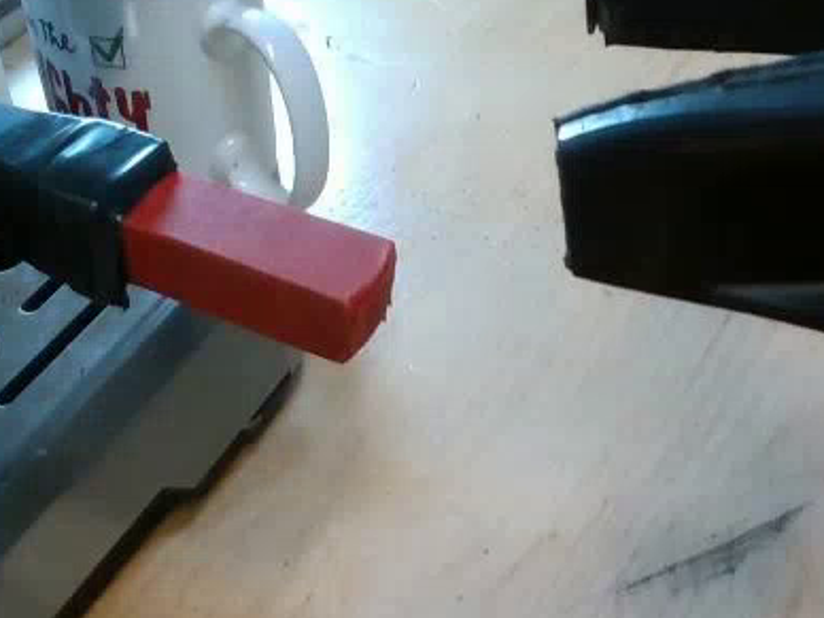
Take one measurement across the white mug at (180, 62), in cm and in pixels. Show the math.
True span ≈ 9.7 cm
Edge pixels: (39, 62), (311, 62)
Span in the image = 311 - 39 = 272 px
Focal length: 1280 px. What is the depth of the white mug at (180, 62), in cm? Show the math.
Depth = focal length × true span / span in the image = 1280 × 9.7 / 272 = 45.6 cm
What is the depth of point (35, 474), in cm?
32.0
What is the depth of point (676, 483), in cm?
40.9
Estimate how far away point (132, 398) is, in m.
0.343
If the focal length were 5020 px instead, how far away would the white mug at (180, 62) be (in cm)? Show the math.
Depth = focal length × true span / span in the image = 5020 × 9.7 / 272 = 179.0 cm
